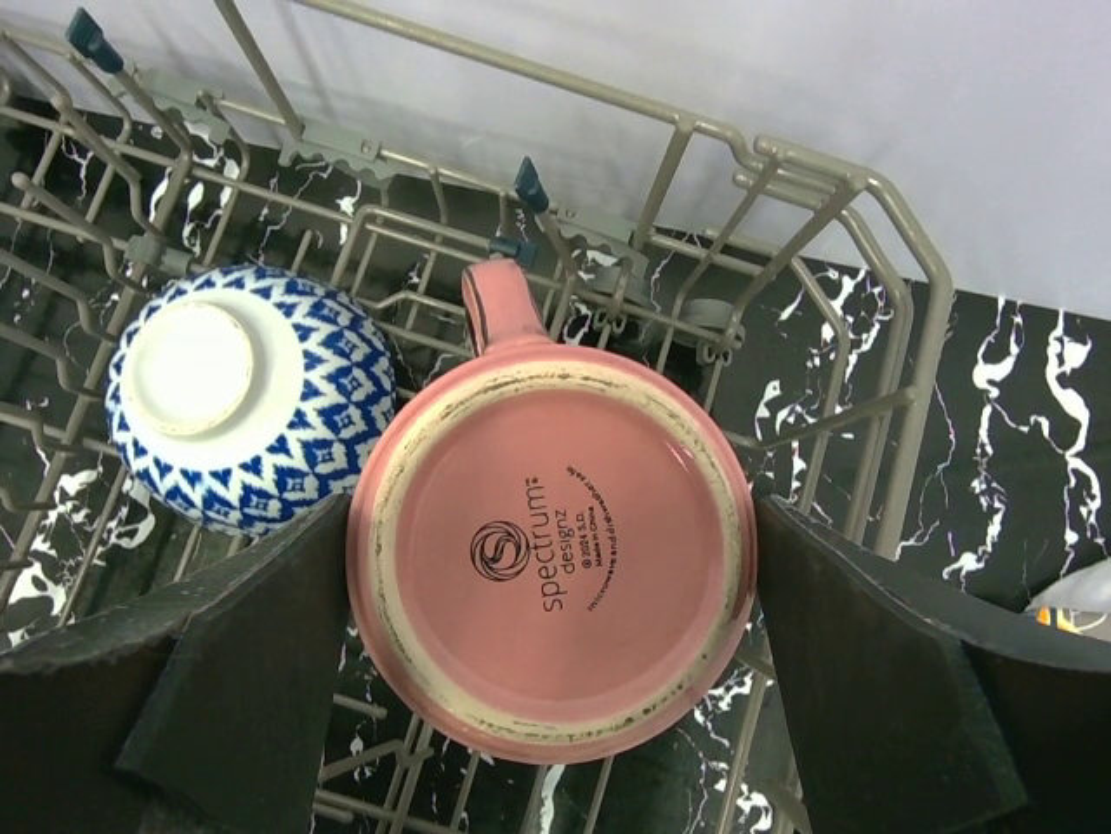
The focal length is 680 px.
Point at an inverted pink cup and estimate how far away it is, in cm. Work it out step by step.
Position in the image: (547, 548)
Edges: (454, 741), (649, 368)
Size in pixels = √((649 - 454)² + (741 - 368)²) = 421 px
Physical size ≈ 8.4 cm
Depth = focal length · physical size / size in pixels = 680 · 8.4 / 421 = 13.6 cm
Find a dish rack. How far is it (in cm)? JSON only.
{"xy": [816, 191], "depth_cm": 21.3}
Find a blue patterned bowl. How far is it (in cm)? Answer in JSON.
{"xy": [235, 391], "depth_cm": 24.3}
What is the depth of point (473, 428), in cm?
13.7
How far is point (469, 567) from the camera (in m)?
0.137
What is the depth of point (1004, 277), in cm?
34.2
